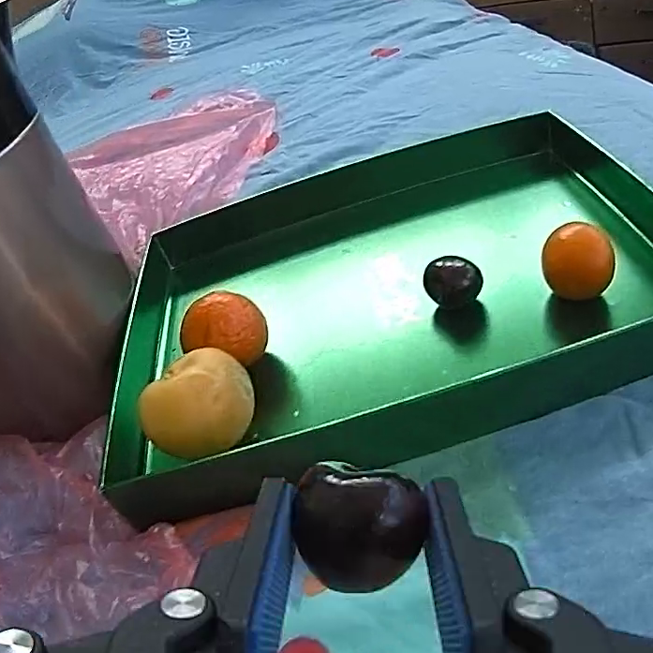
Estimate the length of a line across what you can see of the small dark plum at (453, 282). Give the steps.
Actual size ~ 2.9 cm
Edges: (434, 259), (472, 304)
Size in the image = sqrt((472 - 434)**2 + (304 - 259)**2) = 59 px
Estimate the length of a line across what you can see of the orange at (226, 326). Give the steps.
Actual size ~ 4.5 cm
Edges: (183, 317), (268, 335)
Size in the image = sqrt((268 - 183)**2 + (335 - 317)**2) = 87 px
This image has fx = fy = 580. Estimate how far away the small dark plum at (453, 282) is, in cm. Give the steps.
Depth = focal length * actual size / size in the image = 580 * 2.9 / 59 = 28.5 cm
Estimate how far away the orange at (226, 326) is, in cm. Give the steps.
Depth = focal length * actual size / size in the image = 580 * 4.5 / 87 = 30.0 cm
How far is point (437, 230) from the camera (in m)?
0.351
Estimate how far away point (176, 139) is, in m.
0.589
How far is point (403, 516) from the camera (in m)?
0.111
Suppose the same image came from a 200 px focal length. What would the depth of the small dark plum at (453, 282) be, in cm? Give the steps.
Depth = focal length * actual size / size in the image = 200 * 2.9 / 59 = 9.8 cm
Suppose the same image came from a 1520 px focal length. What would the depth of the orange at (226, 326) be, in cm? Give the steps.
Depth = focal length * actual size / size in the image = 1520 * 4.5 / 87 = 78.6 cm
